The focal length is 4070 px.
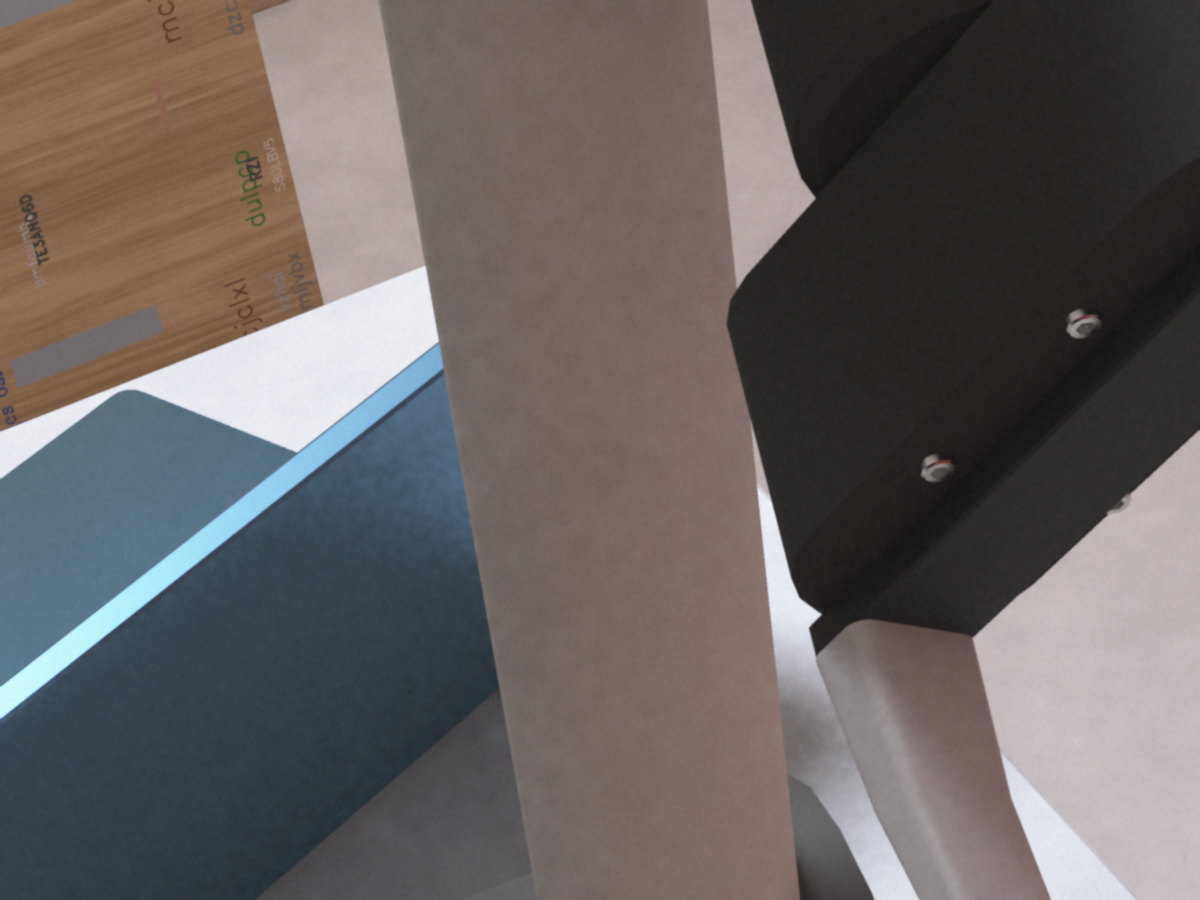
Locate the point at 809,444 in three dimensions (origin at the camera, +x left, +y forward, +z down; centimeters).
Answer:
(-2.9, 57.0, -0.1)

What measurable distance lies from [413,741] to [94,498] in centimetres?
17.5

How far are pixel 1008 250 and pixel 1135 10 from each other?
3.6cm

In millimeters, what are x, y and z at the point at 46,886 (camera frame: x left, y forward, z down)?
(136, 1000, 107)

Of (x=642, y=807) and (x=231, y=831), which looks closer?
(x=642, y=807)

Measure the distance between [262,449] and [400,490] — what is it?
262 millimetres

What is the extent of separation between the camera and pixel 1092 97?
0.53 m

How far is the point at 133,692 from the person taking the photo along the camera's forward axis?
38.16 inches

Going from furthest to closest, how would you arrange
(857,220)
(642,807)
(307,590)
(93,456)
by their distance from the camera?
(93,456)
(307,590)
(642,807)
(857,220)

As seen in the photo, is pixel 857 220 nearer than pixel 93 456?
Yes

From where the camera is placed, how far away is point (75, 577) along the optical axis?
1.25 m

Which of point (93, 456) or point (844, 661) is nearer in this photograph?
point (844, 661)

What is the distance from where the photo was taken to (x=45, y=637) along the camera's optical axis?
122.3cm

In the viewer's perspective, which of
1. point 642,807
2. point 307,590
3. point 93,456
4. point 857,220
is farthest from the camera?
point 93,456

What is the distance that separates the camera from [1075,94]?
530mm

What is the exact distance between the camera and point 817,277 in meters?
0.57

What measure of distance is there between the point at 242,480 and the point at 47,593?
0.07 metres

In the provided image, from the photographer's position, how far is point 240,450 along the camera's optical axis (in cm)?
128.6

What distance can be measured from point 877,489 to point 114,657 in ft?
1.38

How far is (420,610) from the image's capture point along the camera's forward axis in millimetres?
1094

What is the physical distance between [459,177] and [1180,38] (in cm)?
19.0

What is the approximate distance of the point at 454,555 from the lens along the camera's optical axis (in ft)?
3.57

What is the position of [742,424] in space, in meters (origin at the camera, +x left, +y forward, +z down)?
(-0.026, 0.742, -0.005)
